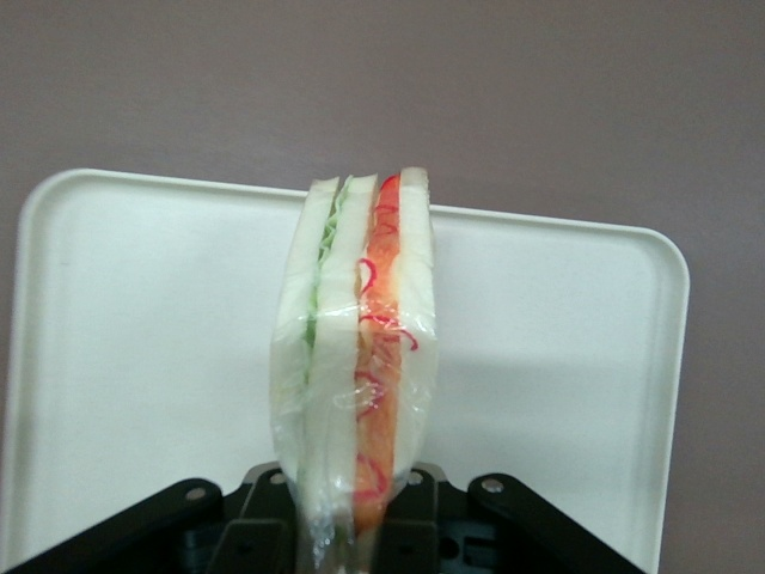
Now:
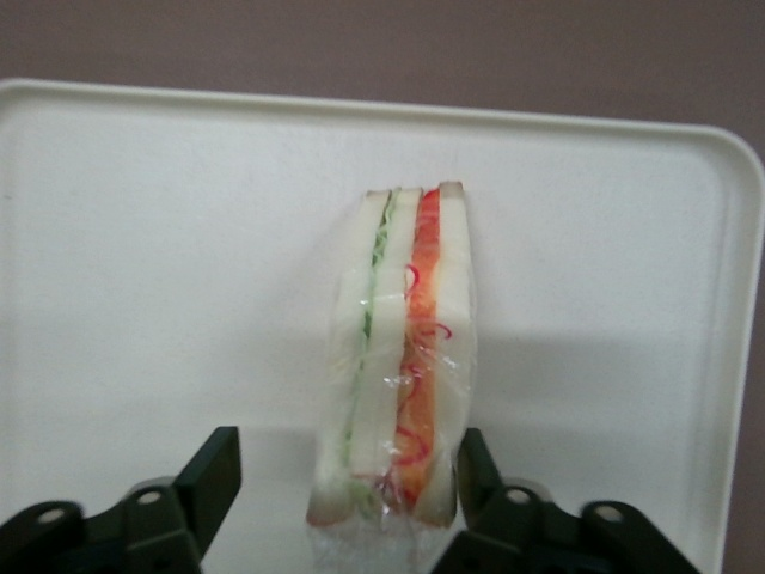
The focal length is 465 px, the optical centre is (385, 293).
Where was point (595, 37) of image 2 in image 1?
[561, 152]
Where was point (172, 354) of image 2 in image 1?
[203, 403]
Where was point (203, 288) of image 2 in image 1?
[233, 347]
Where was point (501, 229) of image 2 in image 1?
[484, 302]
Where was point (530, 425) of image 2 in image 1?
[504, 465]
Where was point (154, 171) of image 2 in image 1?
[196, 247]
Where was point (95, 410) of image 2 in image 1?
[130, 452]
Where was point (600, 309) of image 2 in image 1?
[562, 369]
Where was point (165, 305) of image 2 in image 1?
[199, 361]
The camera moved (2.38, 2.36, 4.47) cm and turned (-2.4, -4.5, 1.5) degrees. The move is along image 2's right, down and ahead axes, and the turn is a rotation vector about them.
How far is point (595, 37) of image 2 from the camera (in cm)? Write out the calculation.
Match in image 1: (561, 152)
Lens distortion: small
Without the rotation = (561, 152) rotated by (2.4, 4.5, -1.5) degrees = (603, 120)
Parallax in y = 120 − 37 = 83 px
Pixels from centre = 120 − 293 = -173 px
Depth = (focal length × move down − pixels from centre × move ahead) ÷ parallax = (465 × 2.36 − (-173) × 4.47) ÷ 83 = (1097.4 − (-773.31)) ÷ 83 = 1870.71 ÷ 83 = 22.5 cm
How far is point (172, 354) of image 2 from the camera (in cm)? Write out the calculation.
Match in image 1: (203, 403)
Lens distortion: small
Without the rotation = (203, 403) rotated by (2.4, 4.5, -1.5) degrees = (248, 384)
Parallax in x = 248 − 172 = 76 px
Pixels from centre = 248 − 385 = -137 px
Depth = (focal length × move right − pixels from centre × move ahead) ÷ parallax = (465 × 2.38 − (-137) × 4.47) ÷ 76 = (1106.7 − (-612.39)) ÷ 76 = 1719.09 ÷ 76 = 22.6 cm
